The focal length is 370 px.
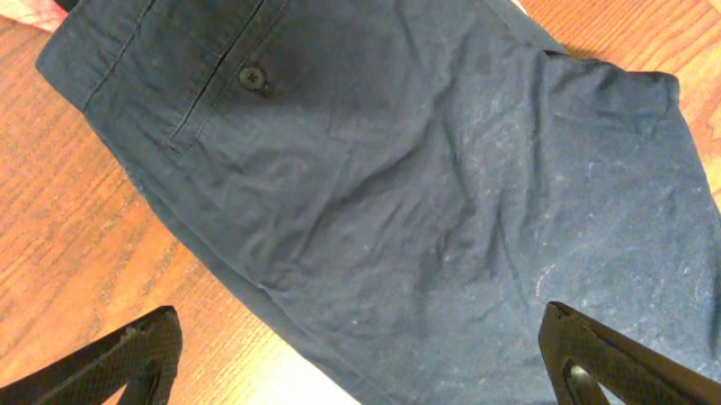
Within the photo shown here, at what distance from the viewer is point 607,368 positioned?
7.1cm

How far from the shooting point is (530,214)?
25.1cm

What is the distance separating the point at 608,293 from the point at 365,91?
22.2 cm

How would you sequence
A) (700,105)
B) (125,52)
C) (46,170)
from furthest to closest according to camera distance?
(700,105) > (46,170) > (125,52)

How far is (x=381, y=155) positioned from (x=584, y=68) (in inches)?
5.97

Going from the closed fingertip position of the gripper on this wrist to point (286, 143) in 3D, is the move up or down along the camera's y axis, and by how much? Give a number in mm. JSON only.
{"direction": "up", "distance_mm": 74}

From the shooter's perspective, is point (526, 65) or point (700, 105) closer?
point (526, 65)

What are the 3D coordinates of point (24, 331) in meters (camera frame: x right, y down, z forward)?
(-0.228, 0.089, 0.248)

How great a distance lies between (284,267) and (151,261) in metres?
0.096

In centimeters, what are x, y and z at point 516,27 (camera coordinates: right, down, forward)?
(10.8, -11.7, 24.5)

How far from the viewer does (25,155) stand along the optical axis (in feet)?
0.817

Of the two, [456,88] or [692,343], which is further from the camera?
[692,343]

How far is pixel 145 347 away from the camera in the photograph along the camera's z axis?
80mm

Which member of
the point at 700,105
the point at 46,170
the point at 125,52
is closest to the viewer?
the point at 125,52

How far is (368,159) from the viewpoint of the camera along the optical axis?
24.8 centimetres

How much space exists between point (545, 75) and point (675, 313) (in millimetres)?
195

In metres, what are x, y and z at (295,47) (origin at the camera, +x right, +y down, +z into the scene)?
(-0.040, -0.099, 0.235)

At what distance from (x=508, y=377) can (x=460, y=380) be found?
0.036 metres

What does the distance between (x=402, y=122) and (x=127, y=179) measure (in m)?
0.195

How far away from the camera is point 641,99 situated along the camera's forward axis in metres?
0.251

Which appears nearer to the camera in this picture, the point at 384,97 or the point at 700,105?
the point at 384,97

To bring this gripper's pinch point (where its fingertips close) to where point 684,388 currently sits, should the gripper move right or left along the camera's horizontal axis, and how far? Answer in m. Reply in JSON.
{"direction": "right", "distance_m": 0.051}

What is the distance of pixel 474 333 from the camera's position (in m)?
0.259

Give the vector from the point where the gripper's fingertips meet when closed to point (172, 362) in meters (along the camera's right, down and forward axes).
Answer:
(-0.047, 0.006, -0.002)

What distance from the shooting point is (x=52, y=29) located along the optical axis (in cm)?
24.7

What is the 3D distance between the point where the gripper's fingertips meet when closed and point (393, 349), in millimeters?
179

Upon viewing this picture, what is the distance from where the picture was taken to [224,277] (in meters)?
0.247
